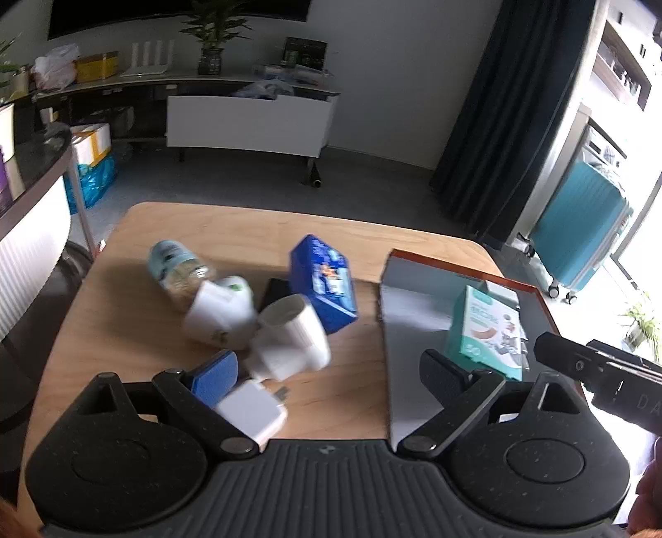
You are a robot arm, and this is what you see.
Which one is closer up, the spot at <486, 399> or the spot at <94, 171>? The spot at <486, 399> is in front.
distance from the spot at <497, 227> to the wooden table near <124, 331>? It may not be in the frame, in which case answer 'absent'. About 135.7 centimeters.
